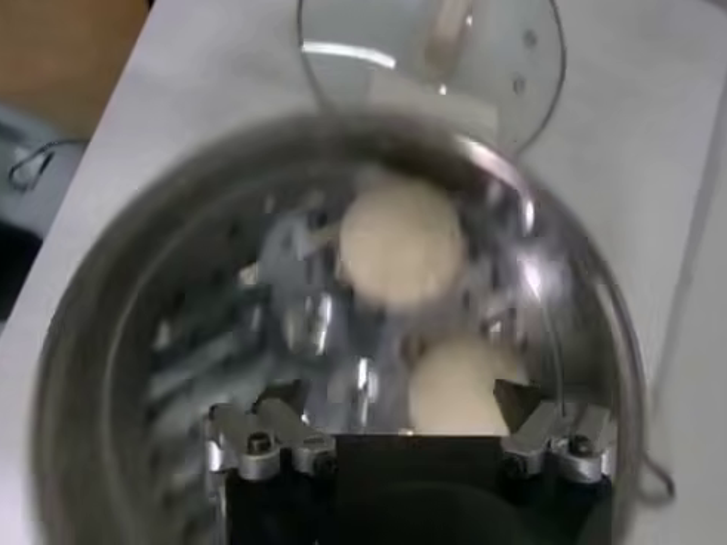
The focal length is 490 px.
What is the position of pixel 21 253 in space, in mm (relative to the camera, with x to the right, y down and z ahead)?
(-592, -32, 854)

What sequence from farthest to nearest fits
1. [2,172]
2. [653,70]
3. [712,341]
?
[2,172], [653,70], [712,341]

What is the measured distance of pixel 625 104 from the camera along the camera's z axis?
518mm

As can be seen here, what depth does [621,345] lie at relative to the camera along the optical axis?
26.5 cm

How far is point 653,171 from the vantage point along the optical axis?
1.689 ft

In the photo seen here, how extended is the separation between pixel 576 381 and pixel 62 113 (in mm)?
1232

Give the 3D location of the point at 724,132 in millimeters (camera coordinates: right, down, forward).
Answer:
(407, -157, 528)

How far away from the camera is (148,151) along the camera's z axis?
1.463 ft

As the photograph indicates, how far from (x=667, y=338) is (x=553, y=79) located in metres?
0.297

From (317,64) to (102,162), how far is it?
0.218 metres

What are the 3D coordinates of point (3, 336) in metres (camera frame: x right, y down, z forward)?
(-0.301, 0.054, 0.413)

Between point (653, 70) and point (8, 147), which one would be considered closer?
point (653, 70)

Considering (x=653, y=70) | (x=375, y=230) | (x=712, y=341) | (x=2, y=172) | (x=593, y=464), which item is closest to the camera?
(x=593, y=464)

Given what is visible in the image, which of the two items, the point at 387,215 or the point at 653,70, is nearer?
the point at 387,215

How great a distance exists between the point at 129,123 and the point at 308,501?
1.378 ft

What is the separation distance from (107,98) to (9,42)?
0.238 metres

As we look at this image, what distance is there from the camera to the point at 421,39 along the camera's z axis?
491 mm

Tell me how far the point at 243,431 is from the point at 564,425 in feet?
0.347

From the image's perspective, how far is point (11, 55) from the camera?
1108mm

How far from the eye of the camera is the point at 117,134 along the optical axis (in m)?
0.444

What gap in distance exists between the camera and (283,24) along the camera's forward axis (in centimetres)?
47.7

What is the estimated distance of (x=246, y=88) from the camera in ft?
1.525

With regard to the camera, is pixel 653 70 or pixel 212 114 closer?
pixel 212 114
